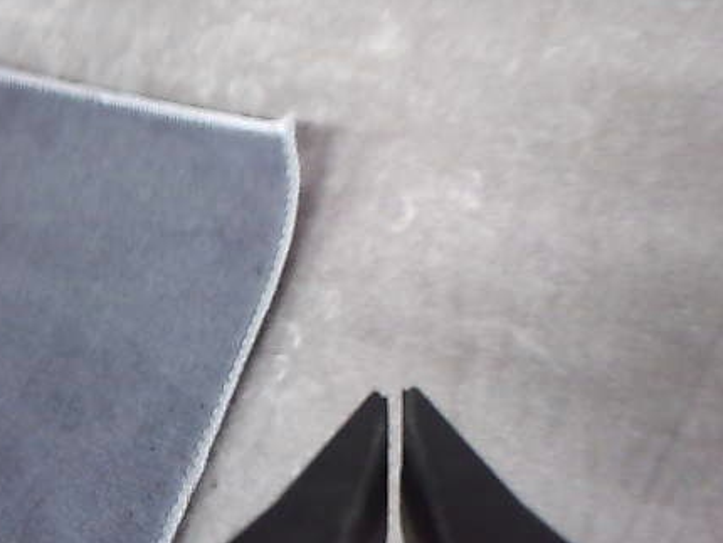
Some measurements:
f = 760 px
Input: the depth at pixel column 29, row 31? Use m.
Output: It's 0.413 meters away.
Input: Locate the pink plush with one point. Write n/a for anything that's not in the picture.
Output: n/a
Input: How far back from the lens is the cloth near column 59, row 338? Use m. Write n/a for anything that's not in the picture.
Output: 0.327 meters, roughly.
